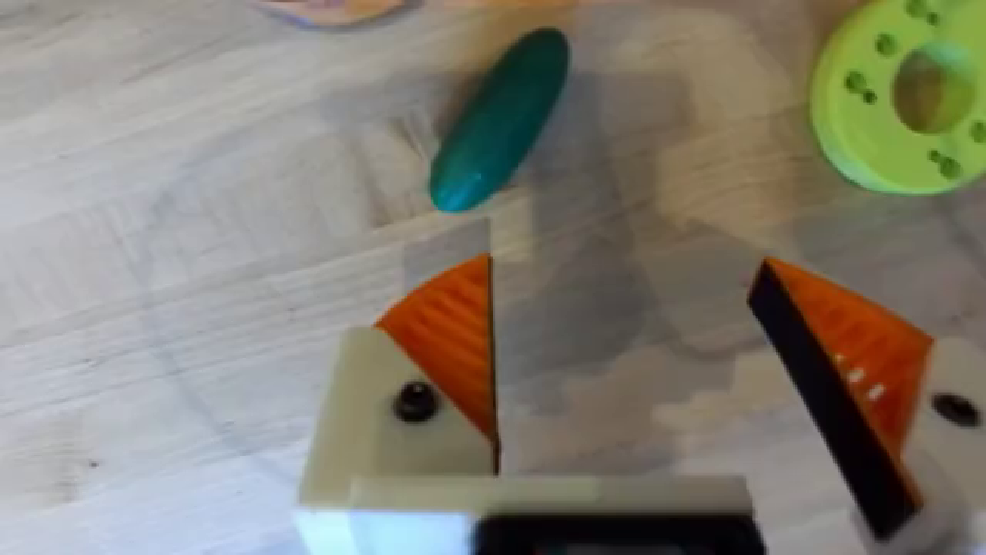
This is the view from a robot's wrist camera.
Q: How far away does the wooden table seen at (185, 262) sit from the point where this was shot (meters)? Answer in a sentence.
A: The wooden table seen at (185, 262) sits 0.271 meters from the camera.
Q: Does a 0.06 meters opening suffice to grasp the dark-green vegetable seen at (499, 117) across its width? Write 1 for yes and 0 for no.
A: 1
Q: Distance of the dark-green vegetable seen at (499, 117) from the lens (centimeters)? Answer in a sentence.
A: The dark-green vegetable seen at (499, 117) is at a depth of 24.3 centimeters.
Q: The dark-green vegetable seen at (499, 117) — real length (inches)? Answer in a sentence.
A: The maximum extent of the dark-green vegetable seen at (499, 117) is roughly 3.8 inches.
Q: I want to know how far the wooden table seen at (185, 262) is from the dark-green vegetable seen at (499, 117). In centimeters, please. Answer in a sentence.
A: From the wooden table seen at (185, 262) to the dark-green vegetable seen at (499, 117) it is 16.6 centimeters.
